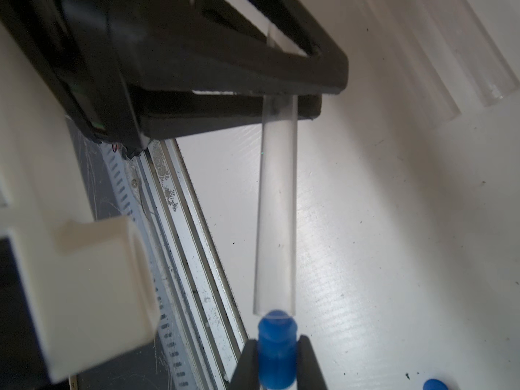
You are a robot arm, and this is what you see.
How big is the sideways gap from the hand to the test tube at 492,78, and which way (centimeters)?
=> 13.0 centimeters to the right
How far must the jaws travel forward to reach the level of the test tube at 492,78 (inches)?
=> 4.0 inches
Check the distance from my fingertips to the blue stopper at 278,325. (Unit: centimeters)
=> 1.6 centimeters
